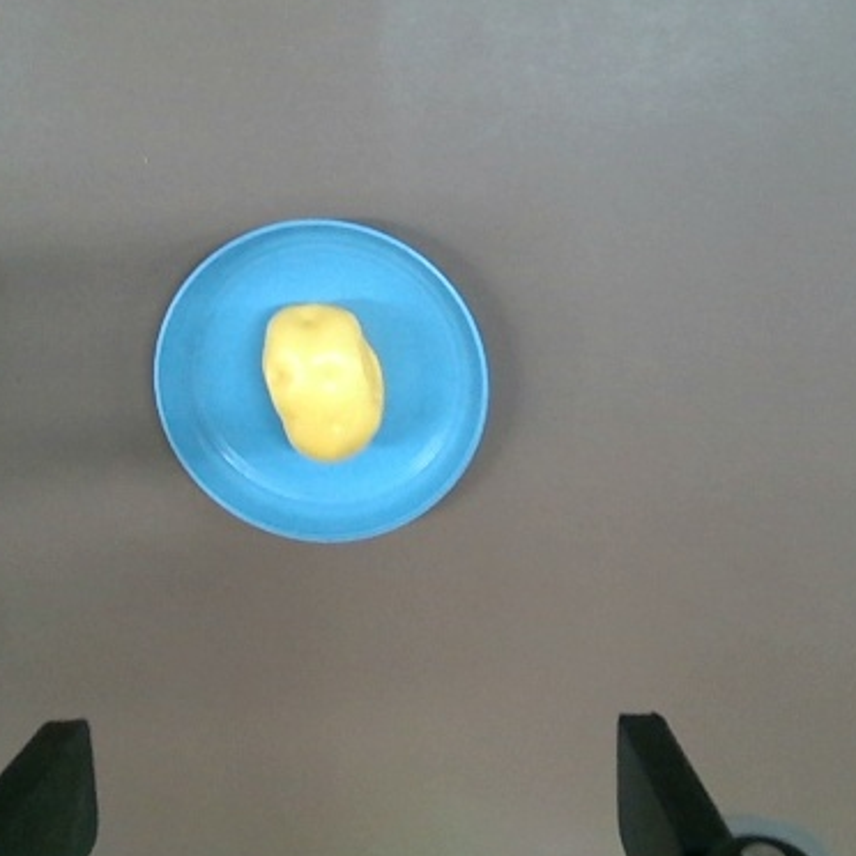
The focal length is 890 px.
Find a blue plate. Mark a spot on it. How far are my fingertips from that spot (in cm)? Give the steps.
Where the fingertips would meet: at (356, 733), depth ~ 16.4 cm
Blue plate: at (217, 415), depth ~ 53.8 cm
Forward = object depth - fingertip depth = 53.8 - 16.4 = 37.4 cm
Right of the fingertips ~ -10.8 cm
Down from the fingertips ~ -5.6 cm
Straight-line distance = sqrt(forward**2 + right**2 + down**2) = sqrt(37.4**2 + (-10.8)**2 + (-5.6)**2) = 39.3 cm
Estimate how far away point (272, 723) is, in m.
0.623
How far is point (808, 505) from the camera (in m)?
0.554
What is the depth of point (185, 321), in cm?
51.8
